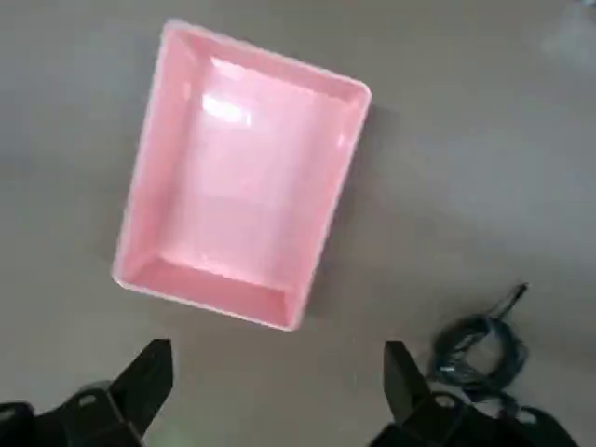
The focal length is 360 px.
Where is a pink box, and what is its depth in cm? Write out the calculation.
Location: (214, 294)
Opposite edges: (202, 307), (270, 52)
Apparent span = √((270 − 202)² + (307 − 52)²) = 264 px
Actual span ≈ 33.2 cm
Distance from the camera = focal length × actual span / apparent span = 360 × 33.2 / 264 = 45.3 cm
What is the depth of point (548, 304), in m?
0.573
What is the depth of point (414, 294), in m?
0.572
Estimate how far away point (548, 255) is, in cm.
55.5
